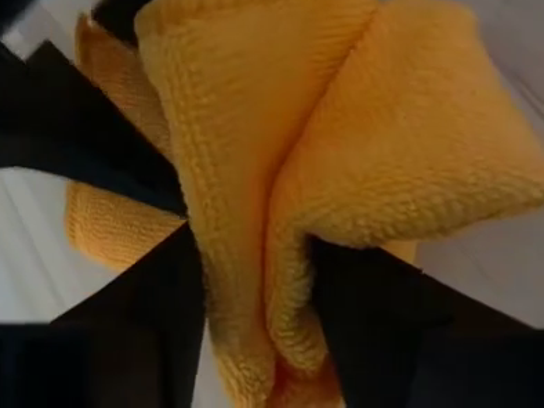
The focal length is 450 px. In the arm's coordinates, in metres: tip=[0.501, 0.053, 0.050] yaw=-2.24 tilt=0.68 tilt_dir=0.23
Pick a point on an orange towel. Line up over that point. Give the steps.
Orange towel: at (334, 133)
Spot straight below the gripper: (268, 241)
Offset right in the picture: about 0.021 m
Offset up in the picture: about 0.024 m
Picture right, in the arm's axes = (cos(yaw), sin(yaw)) = (cos(-2.24), sin(-2.24)) = (-0.620, -0.784)
Picture up, in the arm's axes = (-sin(yaw), cos(yaw)) = (0.784, -0.620)
Move = offset right * picture right + offset up * picture up = 0.021 * (-0.620, -0.784) + 0.024 * (0.784, -0.620) = (0.006, -0.031) m
New position = tip + move = (0.501, 0.053) + (0.006, -0.031) = (0.507, 0.022) m
Length of the move = sqrt(0.006^2 + (-0.031)^2) = 0.032 m
Lined up already (within 0.02 m)? 0.032 >= 0.02, so no
